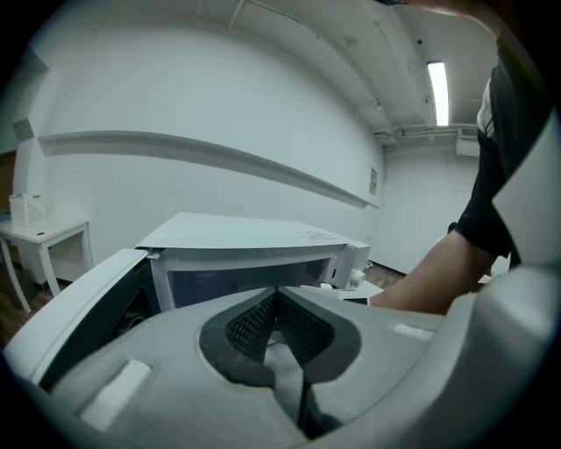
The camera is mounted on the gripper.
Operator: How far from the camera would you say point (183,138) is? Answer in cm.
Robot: Roughly 78.0 cm from the viewpoint.
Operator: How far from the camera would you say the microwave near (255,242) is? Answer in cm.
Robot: Roughly 19.5 cm from the viewpoint.
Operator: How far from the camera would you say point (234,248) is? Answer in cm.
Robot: Roughly 15.9 cm from the viewpoint.
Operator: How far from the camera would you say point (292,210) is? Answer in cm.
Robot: Roughly 162.1 cm from the viewpoint.
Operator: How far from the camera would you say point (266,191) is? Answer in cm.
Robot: Roughly 138.5 cm from the viewpoint.
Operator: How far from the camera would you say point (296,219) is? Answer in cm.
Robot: Roughly 168.8 cm from the viewpoint.
